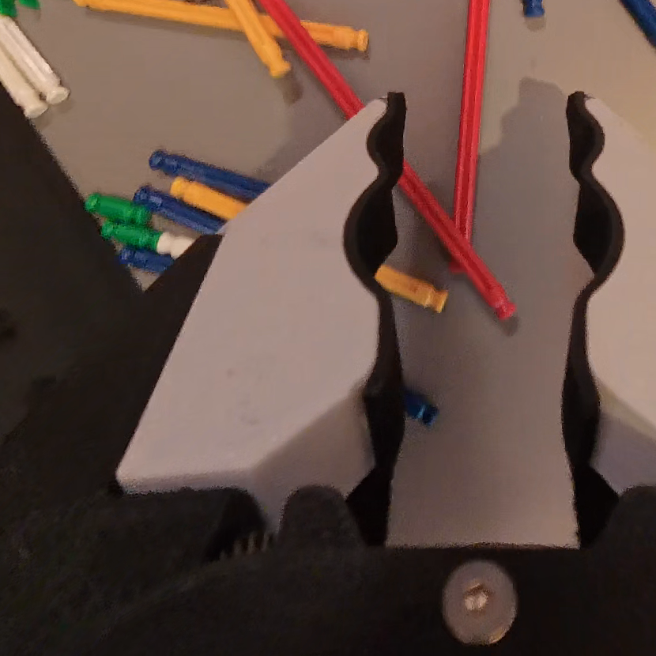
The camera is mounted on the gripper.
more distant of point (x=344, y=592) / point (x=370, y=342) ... point (x=370, y=342)
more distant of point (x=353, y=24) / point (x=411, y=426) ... point (x=411, y=426)
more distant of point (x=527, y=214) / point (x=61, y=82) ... point (x=61, y=82)
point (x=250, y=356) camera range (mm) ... 81
